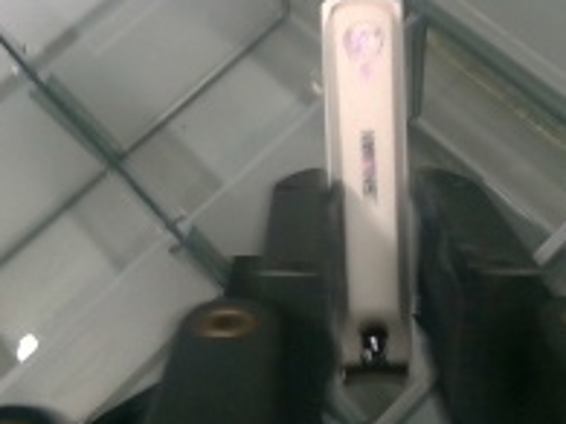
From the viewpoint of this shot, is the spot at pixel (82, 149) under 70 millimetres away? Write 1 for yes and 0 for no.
0
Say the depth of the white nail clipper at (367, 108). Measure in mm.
The depth is 93 millimetres.
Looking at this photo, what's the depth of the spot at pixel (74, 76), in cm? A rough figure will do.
14 centimetres, roughly.
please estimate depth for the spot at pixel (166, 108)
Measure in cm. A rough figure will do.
Roughly 17 centimetres from the viewpoint.
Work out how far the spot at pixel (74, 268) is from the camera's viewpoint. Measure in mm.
163 millimetres or so.
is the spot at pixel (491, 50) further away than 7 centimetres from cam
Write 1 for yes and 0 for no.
1
